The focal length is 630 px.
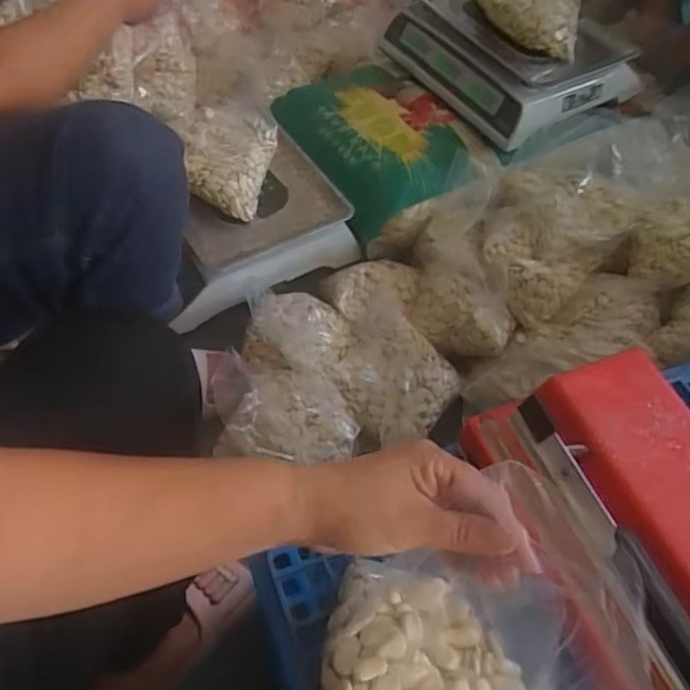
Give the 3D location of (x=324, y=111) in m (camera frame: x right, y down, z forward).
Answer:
(-0.034, -0.393, 1.056)

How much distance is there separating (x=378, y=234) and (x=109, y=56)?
0.452 metres

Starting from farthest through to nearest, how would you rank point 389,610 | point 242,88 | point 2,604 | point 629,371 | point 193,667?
point 242,88
point 193,667
point 629,371
point 389,610
point 2,604

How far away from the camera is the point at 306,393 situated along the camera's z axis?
2.732 feet

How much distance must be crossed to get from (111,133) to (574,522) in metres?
0.453

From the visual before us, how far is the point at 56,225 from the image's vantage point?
0.529 m

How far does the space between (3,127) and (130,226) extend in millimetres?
143

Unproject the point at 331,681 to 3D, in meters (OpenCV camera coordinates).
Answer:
(-0.008, 0.202, 0.379)

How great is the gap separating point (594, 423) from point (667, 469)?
0.054 m

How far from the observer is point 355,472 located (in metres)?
0.344

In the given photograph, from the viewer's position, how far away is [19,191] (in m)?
0.527

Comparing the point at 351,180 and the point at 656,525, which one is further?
the point at 351,180

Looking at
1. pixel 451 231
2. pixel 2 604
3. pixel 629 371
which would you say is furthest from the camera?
pixel 451 231

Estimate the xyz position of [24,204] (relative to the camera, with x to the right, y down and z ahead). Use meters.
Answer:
(-0.275, -0.121, 0.529)

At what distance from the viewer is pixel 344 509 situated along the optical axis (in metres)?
0.333

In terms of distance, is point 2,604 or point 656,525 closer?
point 2,604

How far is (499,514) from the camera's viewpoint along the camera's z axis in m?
0.336

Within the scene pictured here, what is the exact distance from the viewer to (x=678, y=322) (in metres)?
0.844

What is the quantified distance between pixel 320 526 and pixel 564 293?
0.648 metres

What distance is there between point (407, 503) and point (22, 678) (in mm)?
446

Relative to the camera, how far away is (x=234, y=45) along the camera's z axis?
1.239 m

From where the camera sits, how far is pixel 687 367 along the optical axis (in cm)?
60.3
